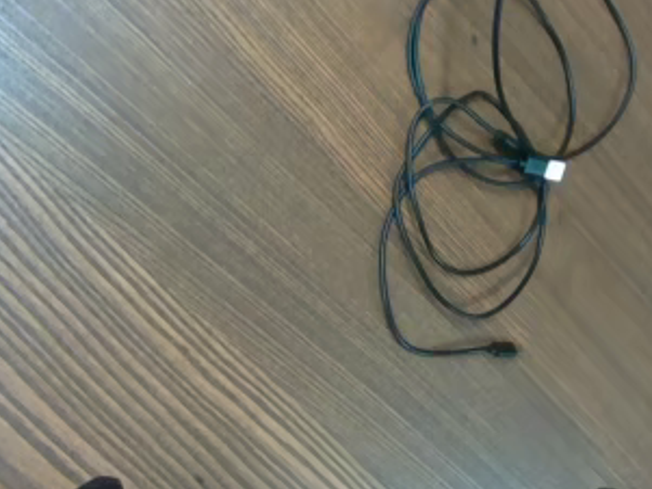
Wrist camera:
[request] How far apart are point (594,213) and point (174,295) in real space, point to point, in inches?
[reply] 11.7
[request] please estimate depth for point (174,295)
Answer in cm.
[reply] 38.0
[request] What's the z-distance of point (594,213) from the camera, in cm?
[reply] 49.2
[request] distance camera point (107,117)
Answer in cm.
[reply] 37.1
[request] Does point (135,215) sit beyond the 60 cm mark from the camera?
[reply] no
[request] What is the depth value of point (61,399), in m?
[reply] 0.358
